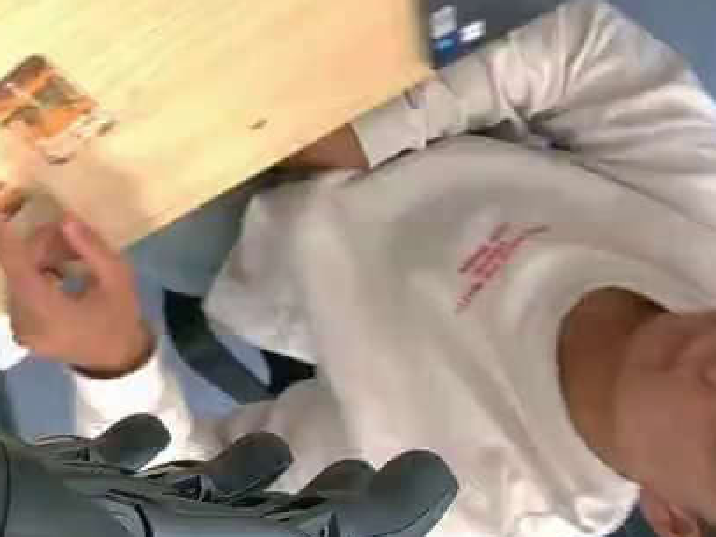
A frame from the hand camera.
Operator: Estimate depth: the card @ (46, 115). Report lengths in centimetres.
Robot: 50
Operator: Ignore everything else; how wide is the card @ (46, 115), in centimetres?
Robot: 5
